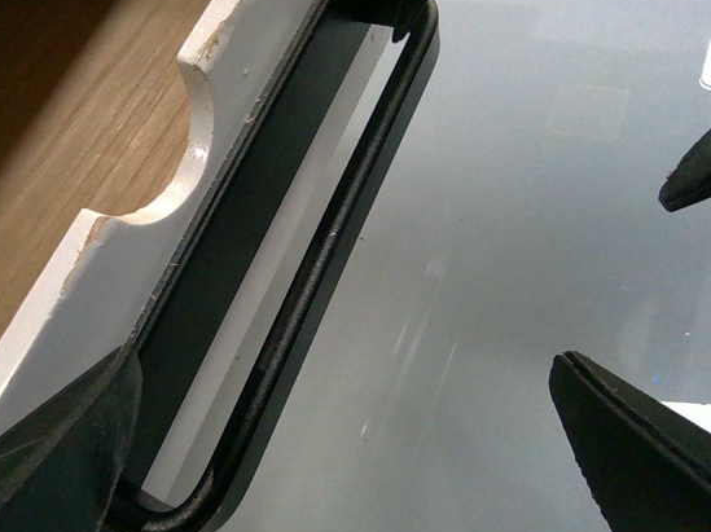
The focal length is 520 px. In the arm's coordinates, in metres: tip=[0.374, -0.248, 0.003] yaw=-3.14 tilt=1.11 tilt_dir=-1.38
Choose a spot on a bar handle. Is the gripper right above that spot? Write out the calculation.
Bar handle: at (324, 256)
Spot straight below the gripper: (439, 488)
Offset right in the image ≈ -0.005 m
Offset up in the image ≈ 0.030 m
Image right, in the arm's axes = (cos(yaw), sin(yaw)) = (cos(-3.14), sin(-3.14)) = (-1.000, -0.002)
Image up, in the arm's axes = (-sin(yaw), cos(yaw)) = (0.002, -1.000)
Move = offset right * image right + offset up * image up = -0.005 * (-1.000, -0.002) + 0.030 * (0.002, -1.000) = (0.005, -0.030) m
Target = tip + move = (0.374, -0.248) + (0.005, -0.030) = (0.379, -0.278) m
Distance to move = sqrt(0.005^2 + (-0.030)^2) = 0.030 m
Lined up (within 0.02 m)? 0.030 >= 0.02, so no
